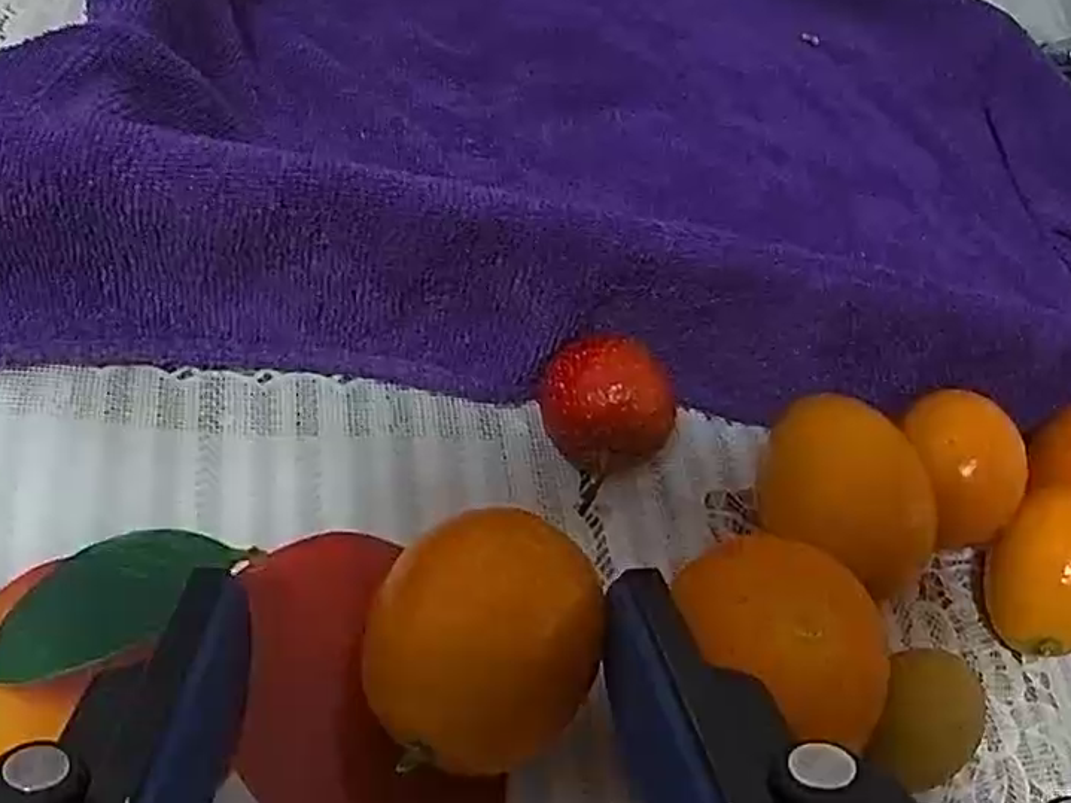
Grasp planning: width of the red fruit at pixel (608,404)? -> 2 cm.
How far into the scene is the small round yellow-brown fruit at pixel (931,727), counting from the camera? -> 12 cm.
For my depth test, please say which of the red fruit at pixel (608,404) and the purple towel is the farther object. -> The purple towel.
